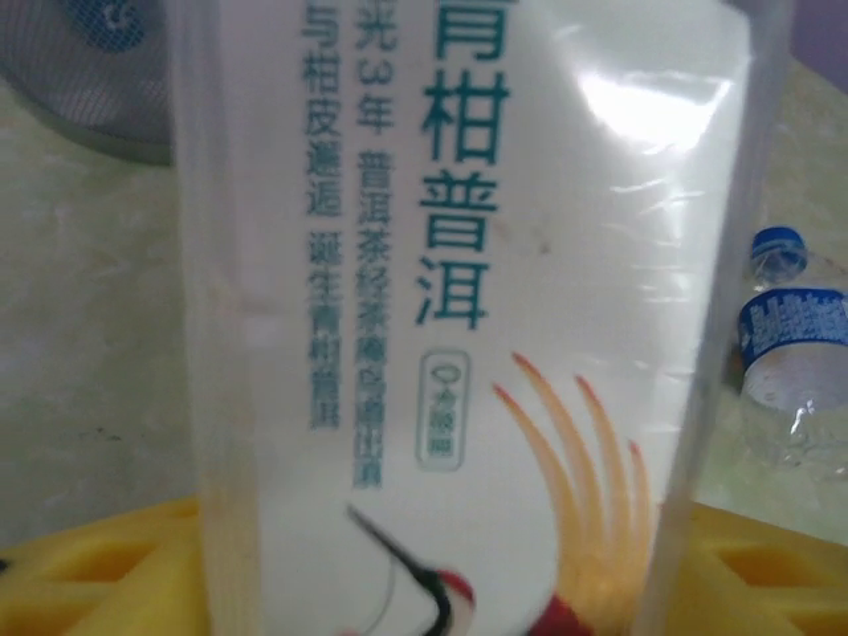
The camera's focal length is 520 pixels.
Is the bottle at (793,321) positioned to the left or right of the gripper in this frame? For the bottle at (793,321), it's right.
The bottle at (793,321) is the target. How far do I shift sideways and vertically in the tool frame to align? It's 0.18 m to the right and 0.06 m down.
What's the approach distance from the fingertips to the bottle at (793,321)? The bottle at (793,321) is 0.16 m ahead.
